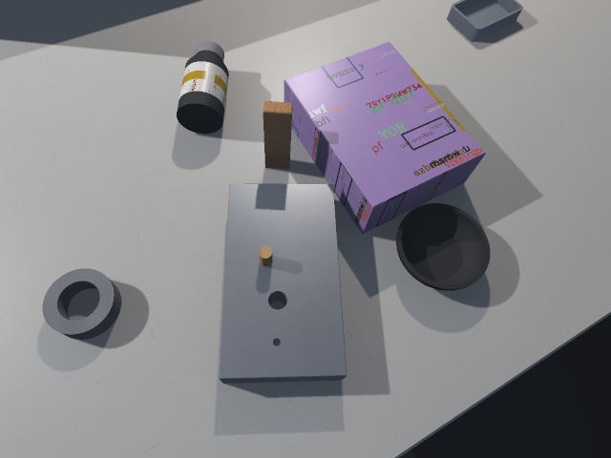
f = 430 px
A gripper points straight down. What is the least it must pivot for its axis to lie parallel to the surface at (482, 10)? 90°
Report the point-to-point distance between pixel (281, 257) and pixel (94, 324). 15 cm
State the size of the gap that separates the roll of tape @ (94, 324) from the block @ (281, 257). 9 cm
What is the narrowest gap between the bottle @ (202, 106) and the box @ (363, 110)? 6 cm
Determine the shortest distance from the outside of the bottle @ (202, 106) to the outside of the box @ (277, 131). 5 cm
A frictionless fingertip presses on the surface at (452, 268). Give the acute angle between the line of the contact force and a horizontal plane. 89°
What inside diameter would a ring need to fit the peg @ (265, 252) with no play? 1 cm
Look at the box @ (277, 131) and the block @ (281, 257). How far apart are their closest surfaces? 3 cm
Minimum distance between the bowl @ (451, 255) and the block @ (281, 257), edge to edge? 5 cm
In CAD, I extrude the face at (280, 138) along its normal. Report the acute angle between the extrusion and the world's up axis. 90°
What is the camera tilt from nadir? 26°
